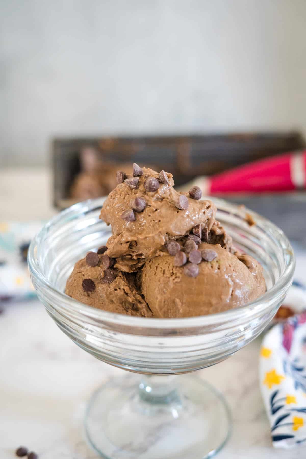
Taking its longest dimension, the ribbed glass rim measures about 106 mm.
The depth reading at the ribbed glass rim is 264 mm.
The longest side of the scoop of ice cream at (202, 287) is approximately 52 mm.
